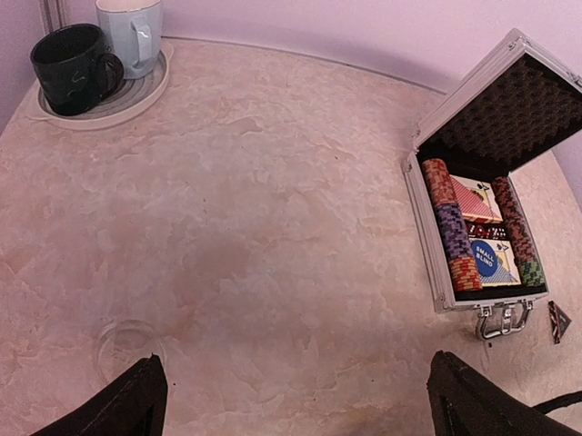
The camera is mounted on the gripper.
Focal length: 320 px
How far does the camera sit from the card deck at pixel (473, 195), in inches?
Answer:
Around 15.6 inches
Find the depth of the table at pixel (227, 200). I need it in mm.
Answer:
Around 326 millimetres
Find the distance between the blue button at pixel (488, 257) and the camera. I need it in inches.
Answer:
Around 13.6 inches
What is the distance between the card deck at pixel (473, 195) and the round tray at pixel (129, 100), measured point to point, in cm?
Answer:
Around 46.9 centimetres
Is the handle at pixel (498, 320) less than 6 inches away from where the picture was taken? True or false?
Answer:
False
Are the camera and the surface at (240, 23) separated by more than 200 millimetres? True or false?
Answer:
True
